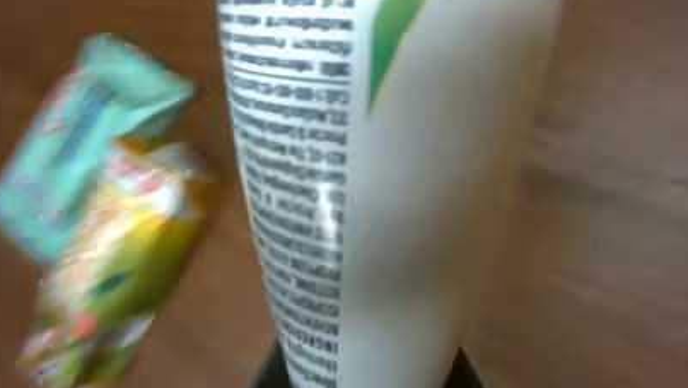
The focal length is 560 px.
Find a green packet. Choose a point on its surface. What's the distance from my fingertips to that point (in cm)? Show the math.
Where the fingertips would meet: at (364, 336), depth: about 9.5 cm
Green packet: at (118, 98), depth: about 31.5 cm
Forward = object depth - fingertip depth = 31.5 - 9.5 = 22.0 cm
Right of the fingertips: about -14.1 cm
Down from the fingertips: about -5.4 cm
Distance = sqrt(forward^2 + right^2 + down^2) = sqrt(22.0^2 + (-14.1)^2 + (-5.4)^2) = 26.7 cm
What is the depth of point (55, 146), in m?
0.323
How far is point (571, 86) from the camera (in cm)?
26.3
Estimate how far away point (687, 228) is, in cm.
23.8
